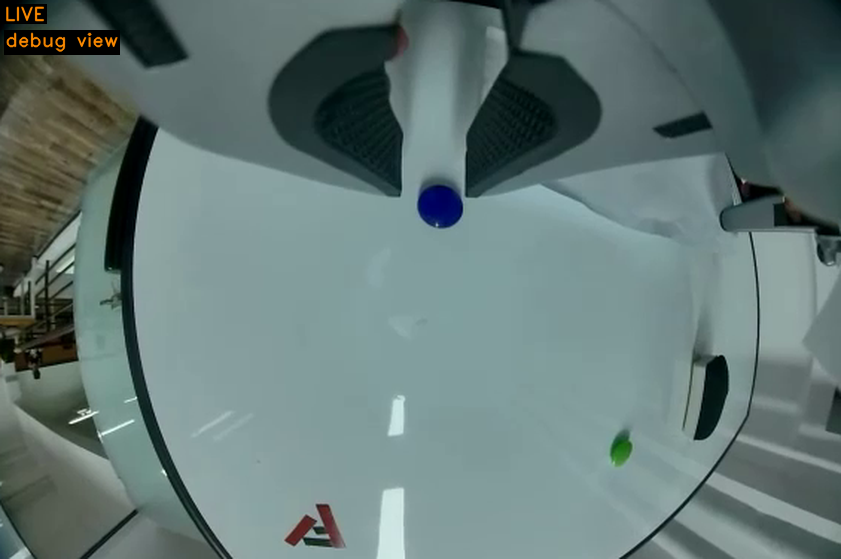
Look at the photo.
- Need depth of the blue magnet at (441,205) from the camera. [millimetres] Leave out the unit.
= 136
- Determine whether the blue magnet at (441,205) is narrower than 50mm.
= Yep.
